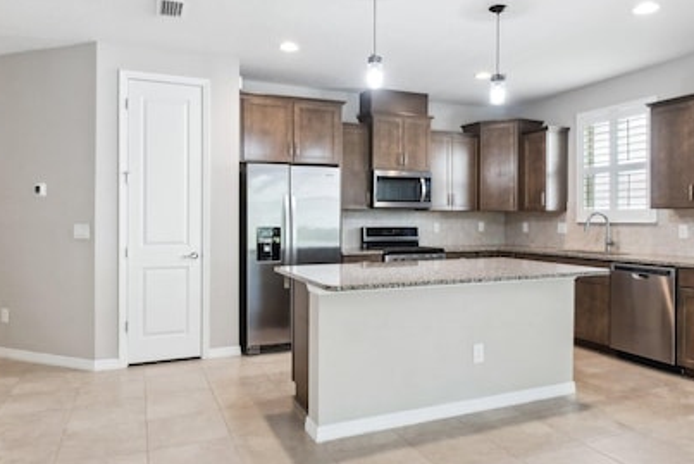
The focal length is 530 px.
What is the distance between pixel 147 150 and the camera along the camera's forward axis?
15.1 feet

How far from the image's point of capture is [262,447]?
291cm

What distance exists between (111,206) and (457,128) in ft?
13.8

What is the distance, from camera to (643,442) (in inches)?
115

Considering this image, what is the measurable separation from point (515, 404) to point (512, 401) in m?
0.03

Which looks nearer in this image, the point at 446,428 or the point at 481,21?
the point at 446,428

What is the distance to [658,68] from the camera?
4840 millimetres

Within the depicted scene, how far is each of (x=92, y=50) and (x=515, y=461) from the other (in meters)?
4.32

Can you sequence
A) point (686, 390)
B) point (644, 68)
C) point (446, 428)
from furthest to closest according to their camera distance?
point (644, 68), point (686, 390), point (446, 428)

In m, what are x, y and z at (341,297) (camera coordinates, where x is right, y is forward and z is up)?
(-0.03, 3.03, -0.37)

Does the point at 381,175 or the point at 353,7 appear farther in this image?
the point at 381,175

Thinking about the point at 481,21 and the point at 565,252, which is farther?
the point at 565,252

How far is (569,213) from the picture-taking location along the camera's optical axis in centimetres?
592

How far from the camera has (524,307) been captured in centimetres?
357

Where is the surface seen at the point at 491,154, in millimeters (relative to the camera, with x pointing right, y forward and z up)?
(1729, 6292, 924)

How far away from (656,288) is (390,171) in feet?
9.15

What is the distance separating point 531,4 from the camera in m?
3.49

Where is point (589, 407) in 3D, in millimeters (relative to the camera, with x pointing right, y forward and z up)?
(1588, 3449, -1145)

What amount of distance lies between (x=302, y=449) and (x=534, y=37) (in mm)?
3420

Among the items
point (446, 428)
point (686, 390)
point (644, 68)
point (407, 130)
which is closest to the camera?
point (446, 428)

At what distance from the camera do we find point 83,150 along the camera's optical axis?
4.49 metres

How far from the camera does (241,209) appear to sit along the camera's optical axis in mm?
4929

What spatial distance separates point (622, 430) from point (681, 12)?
2800 mm
